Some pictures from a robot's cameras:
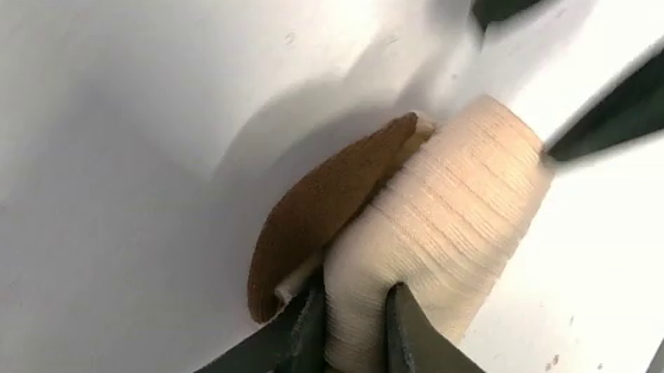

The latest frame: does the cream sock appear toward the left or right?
Right.
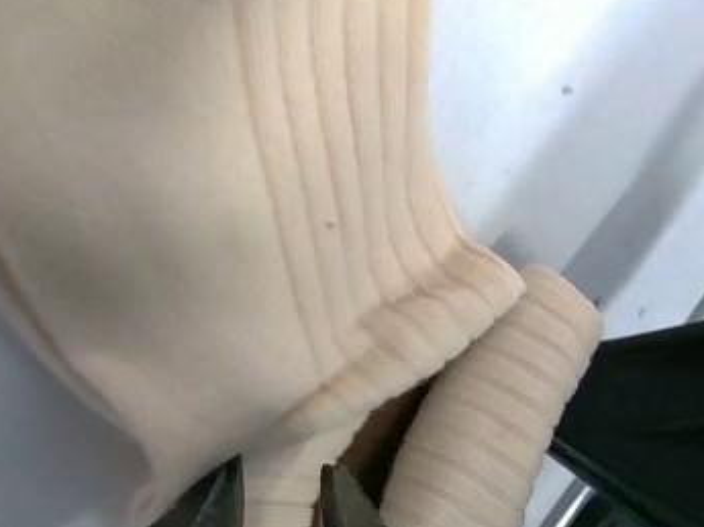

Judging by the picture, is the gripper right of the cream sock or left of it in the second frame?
Left.
